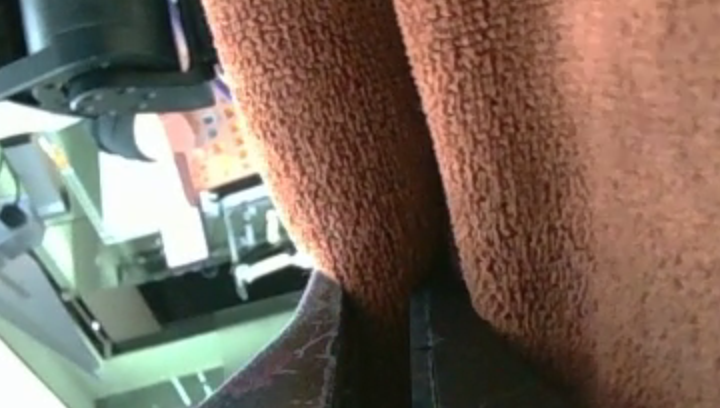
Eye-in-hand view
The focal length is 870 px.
> Is the spot at (201,53) nearer to the camera than the spot at (635,117), or the other way round?
The spot at (635,117).
> Which would the camera see as farther away: the spot at (223,153) or the spot at (337,109)?
The spot at (223,153).
> So how far away from us is the spot at (349,331) in this picture in m? Roughly is fine.
Roughly 0.11 m.
> Please report the distance between the lens and the spot at (529,305). Give it in m. Roughly is fine.
Roughly 0.11 m.
> What is the true 3D distance from the spot at (223,153) to the spot at (337,109) in m? Roughly is fine.
Roughly 0.87 m.
> camera to the spot at (601,333) distance pls
Give it in m. Roughly is fine.
Roughly 0.10 m.
